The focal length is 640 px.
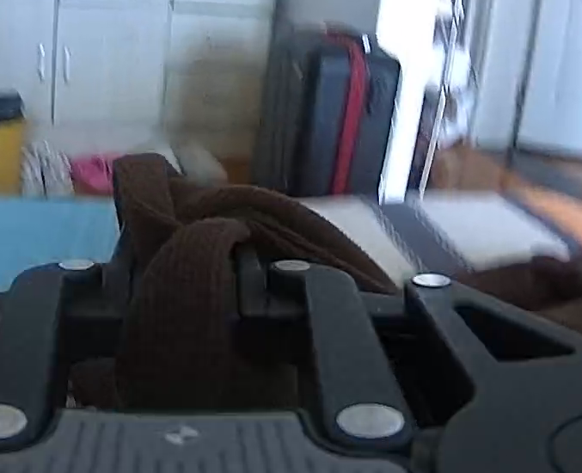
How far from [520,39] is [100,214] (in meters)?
2.472

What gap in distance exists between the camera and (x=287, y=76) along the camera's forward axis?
4.289ft

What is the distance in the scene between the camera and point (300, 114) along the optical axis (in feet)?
4.028

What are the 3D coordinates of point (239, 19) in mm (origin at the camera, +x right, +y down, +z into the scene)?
(-151, -661, 1876)

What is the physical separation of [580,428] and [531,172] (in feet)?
8.709

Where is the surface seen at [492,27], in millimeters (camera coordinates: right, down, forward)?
(895, -851, 2578)

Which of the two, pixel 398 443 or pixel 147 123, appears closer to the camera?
pixel 398 443

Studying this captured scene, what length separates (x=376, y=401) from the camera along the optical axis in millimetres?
70

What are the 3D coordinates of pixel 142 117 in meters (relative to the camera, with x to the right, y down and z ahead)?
(-0.445, -0.354, 1.862)

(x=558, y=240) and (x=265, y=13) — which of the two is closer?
(x=558, y=240)

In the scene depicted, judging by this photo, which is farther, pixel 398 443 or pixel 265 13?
pixel 265 13

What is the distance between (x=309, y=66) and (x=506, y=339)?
1.157 metres

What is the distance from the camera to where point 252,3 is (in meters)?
1.872

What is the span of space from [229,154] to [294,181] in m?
0.803

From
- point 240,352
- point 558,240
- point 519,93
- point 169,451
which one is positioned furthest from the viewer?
point 519,93

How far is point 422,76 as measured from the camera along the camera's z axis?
1.478 meters

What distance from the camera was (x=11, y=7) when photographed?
60.81 inches

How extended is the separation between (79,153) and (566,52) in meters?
2.074

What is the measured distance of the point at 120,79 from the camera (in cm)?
178.2

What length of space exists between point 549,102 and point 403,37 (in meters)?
1.573

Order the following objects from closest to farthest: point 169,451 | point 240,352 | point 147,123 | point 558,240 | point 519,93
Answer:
point 169,451
point 240,352
point 558,240
point 147,123
point 519,93

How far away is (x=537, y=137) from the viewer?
2759 millimetres

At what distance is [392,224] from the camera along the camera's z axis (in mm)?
674
